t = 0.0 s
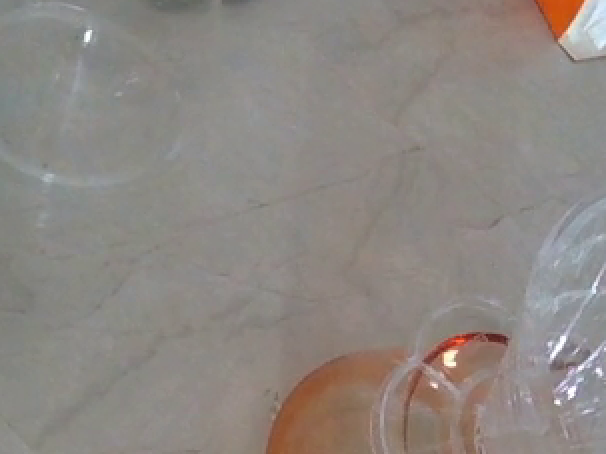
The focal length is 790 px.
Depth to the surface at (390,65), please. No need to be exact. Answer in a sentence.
The surface at (390,65) has a depth from the camera of 422 millimetres.
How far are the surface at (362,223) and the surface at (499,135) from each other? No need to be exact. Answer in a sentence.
As the crow flies, the surface at (362,223) to the surface at (499,135) is 109 millimetres.
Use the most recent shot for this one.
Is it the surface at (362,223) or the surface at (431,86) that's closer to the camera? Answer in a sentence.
Of the surface at (362,223) and the surface at (431,86), the shallower in depth is the surface at (362,223).
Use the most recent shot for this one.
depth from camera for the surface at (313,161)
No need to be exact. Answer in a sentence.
The depth of the surface at (313,161) is 374 millimetres.
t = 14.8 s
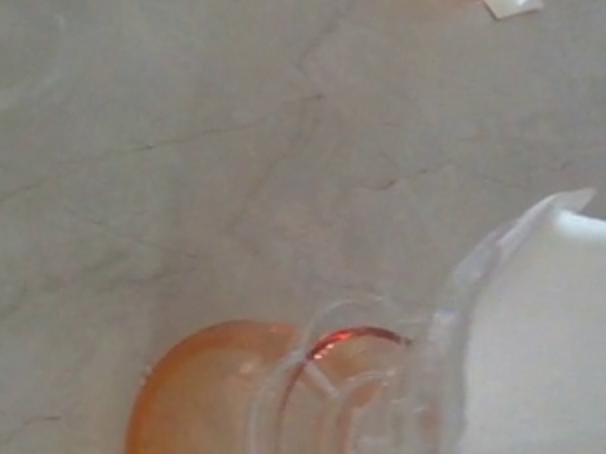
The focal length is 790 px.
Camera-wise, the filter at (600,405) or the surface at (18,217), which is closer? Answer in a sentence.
Between the filter at (600,405) and the surface at (18,217), the one that comes first in depth is the filter at (600,405).
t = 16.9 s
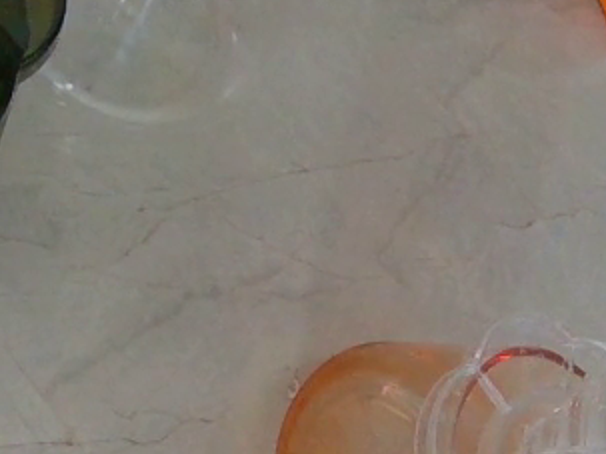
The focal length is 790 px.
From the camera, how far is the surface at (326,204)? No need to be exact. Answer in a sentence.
The estimated depth of the surface at (326,204) from the camera is 334 millimetres.
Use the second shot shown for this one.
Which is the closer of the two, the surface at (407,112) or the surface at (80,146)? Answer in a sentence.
From the camera's viewpoint, the closer of the surface at (407,112) and the surface at (80,146) is the surface at (80,146).
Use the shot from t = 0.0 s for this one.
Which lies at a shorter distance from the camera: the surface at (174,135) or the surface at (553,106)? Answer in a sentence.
The surface at (174,135) and the surface at (553,106) differ in depth, and the closer of them is the surface at (174,135).
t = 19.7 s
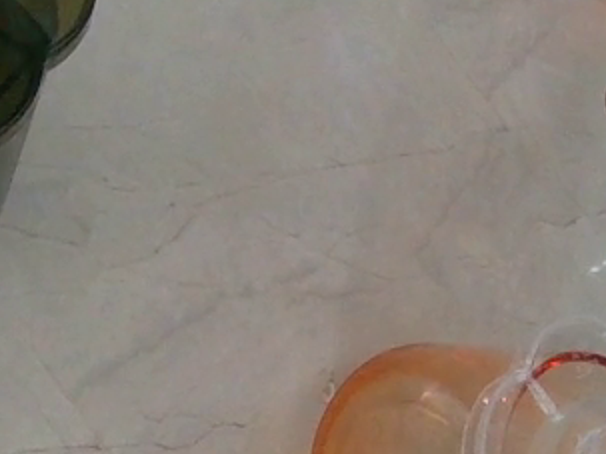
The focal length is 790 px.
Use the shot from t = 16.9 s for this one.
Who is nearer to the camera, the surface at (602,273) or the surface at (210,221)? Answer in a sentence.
Depth-wise, of the surface at (602,273) and the surface at (210,221), the nearer is the surface at (210,221).
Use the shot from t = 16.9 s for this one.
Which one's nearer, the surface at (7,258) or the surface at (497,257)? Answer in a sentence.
Of the surface at (7,258) and the surface at (497,257), the lower depth value goes to the surface at (7,258).
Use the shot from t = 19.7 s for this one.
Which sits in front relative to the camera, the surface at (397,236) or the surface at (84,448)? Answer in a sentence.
Out of the surface at (397,236) and the surface at (84,448), closest to the camera is the surface at (84,448).
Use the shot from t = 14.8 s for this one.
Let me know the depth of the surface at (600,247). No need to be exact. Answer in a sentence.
Seen from the camera, the surface at (600,247) lies at a depth of 176 millimetres.
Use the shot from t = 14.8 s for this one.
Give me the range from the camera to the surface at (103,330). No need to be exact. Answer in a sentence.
The distance between the lens and the surface at (103,330) is 286 millimetres.
